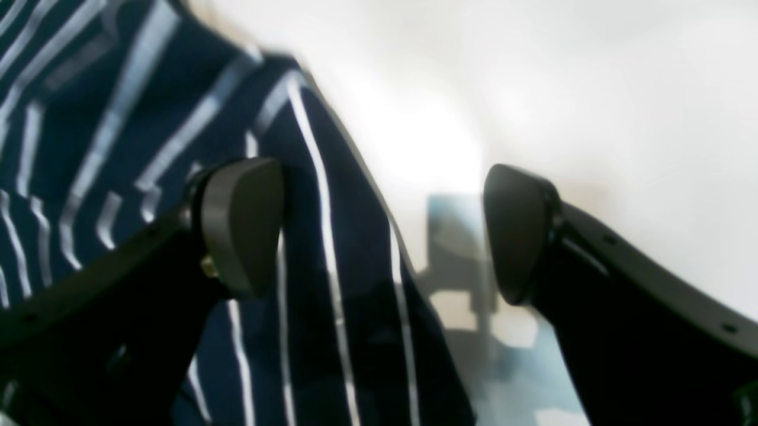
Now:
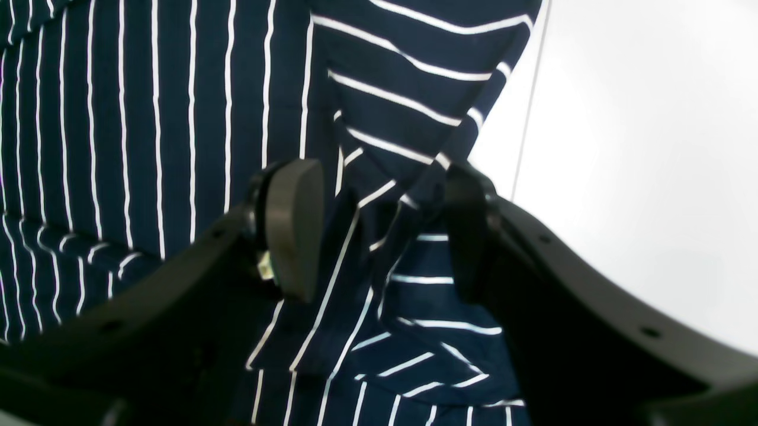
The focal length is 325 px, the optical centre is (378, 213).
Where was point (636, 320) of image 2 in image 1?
on the gripper
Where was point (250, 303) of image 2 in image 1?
on the gripper
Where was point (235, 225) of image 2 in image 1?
on the gripper
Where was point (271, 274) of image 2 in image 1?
on the gripper
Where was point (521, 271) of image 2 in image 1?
on the gripper
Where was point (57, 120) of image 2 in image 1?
out of view
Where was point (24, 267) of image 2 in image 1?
out of view
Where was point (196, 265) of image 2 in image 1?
on the gripper
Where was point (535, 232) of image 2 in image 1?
on the gripper
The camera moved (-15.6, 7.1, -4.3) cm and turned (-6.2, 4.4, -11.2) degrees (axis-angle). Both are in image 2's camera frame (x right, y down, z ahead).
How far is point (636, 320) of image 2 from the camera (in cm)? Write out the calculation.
Same point in image 1: it moves with the camera, so can't triangulate
Depth by eye ≈ 5.4 cm
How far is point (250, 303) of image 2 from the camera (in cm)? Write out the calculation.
Same point in image 1: it moves with the camera, so can't triangulate
Depth by eye ≈ 8.7 cm
